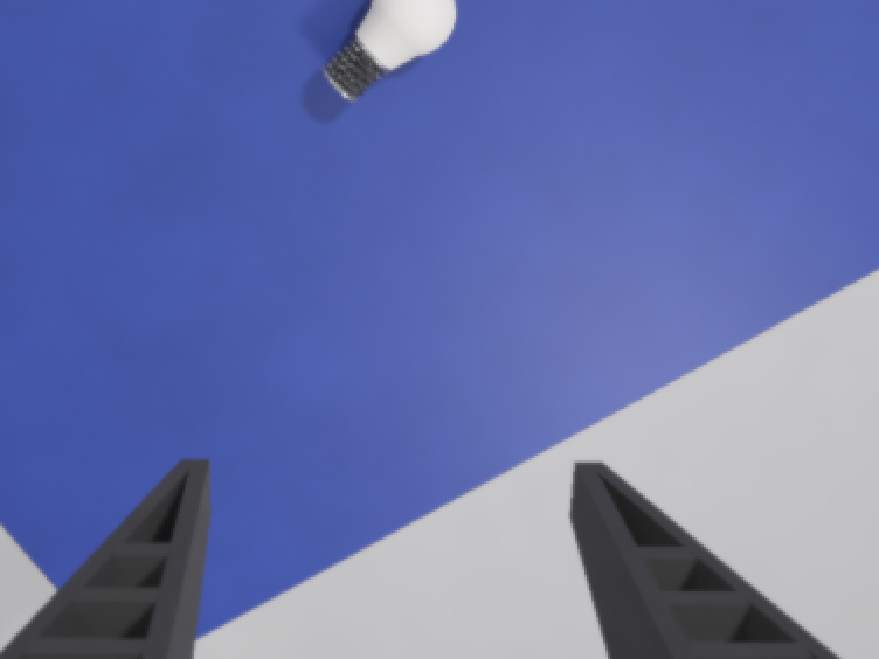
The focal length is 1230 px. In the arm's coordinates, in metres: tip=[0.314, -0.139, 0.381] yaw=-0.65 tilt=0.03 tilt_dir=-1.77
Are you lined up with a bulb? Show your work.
Bulb: pixel (393, 31)
Spot straight below the gripper: (337, 35)
Offset right in the picture ≈ 0.018 m
Offset up in the picture ≈ 0.008 m
Picture right, in the arm's axes = (cos(yaw), sin(yaw)) = (cos(-0.65), sin(-0.65)) = (0.796, -0.605)
Picture up, in the arm's axes = (-sin(yaw), cos(yaw)) = (0.605, 0.796)
Move = offset right × picture right + offset up × picture up = 0.018 × (0.796, -0.605) + 0.008 × (0.605, 0.796) = (0.019, -0.005) m
Goal = tip + move = (0.314, -0.139) + (0.019, -0.005) = (0.333, -0.144) m
Length of the move = √(0.019² + (-0.005)²) = 0.01965 m
Lined up (within 0.02 m)? 0.01965 < 0.02, so yes
